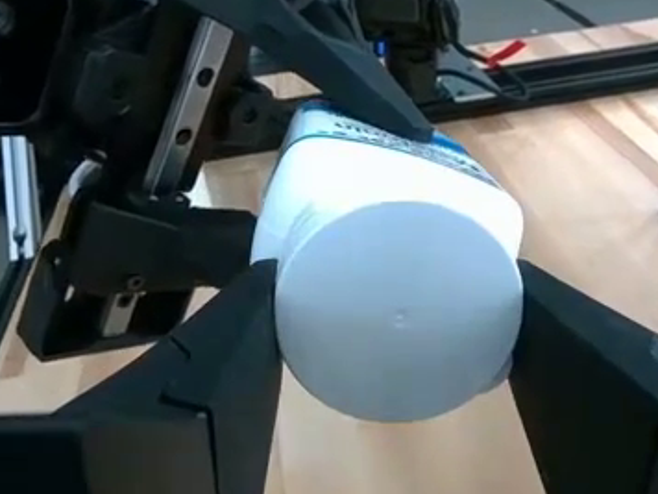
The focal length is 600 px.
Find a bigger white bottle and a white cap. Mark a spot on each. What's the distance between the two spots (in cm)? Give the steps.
Bigger white bottle: at (387, 230), depth ≈ 8.8 cm
White cap: at (400, 278), depth ≈ 9.0 cm
Offset across the image ≈ 0.8 cm
Depth offset = 9.0 - 8.8 = 0.2 cm
Total distance = √(offset across the image² + depth offset²) = √(0.8² + 0.2²) = 0.8 cm
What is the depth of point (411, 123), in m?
0.136
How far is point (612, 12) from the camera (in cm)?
329.6
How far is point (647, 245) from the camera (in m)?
0.455
